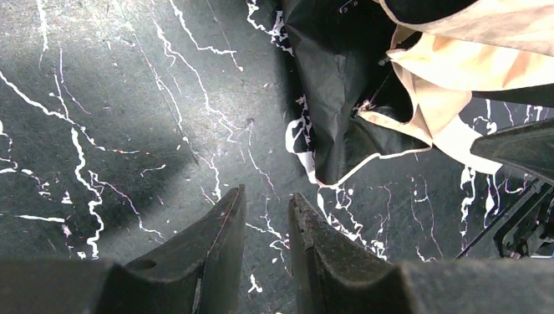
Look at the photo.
Query: Find which of the surface at (444, 273) and the surface at (4, 111) lies farther from the camera. Answer in JSON.
Result: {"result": "surface at (4, 111)"}
Query: Seen from the camera, which is farther off, the surface at (438, 235) or the surface at (313, 298)? Answer in JSON.
Result: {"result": "surface at (438, 235)"}
Query: So how far away from us is the surface at (56, 244) in this picture? Answer in centimeters. Answer in JSON.
Result: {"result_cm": 16.4}
Query: How far is the surface at (465, 115) located from the surface at (56, 244)? Answer in centimeters. Answer in JSON.
Result: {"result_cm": 31.1}
Query: The surface at (465, 115) — depth? Answer in centimeters. Answer in JSON.
Result: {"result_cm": 31.1}
Query: Depth estimate for the surface at (111, 244), please. Answer in centimeters. Answer in JSON.
Result: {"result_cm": 17.7}
